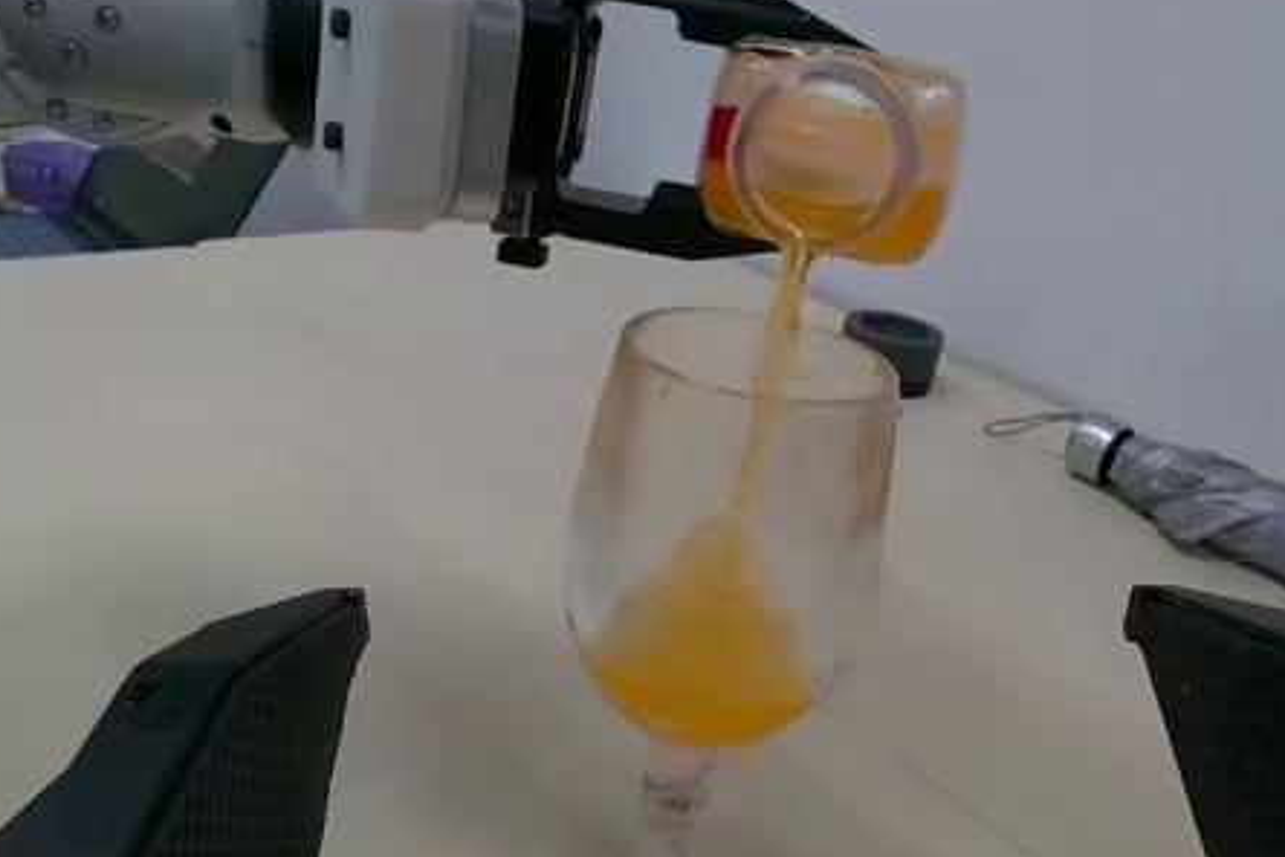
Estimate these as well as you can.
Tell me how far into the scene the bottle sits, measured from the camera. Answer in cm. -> 23.8 centimetres
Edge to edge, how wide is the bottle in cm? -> 5.5 centimetres
